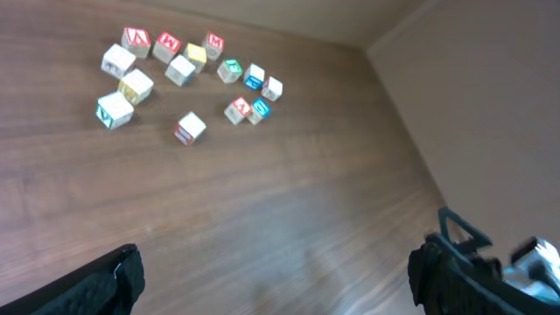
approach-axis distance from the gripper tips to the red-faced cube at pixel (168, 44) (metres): 0.409
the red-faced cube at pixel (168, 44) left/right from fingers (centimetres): left by 17.8
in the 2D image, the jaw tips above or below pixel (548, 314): above
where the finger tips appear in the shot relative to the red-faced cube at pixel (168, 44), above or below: below
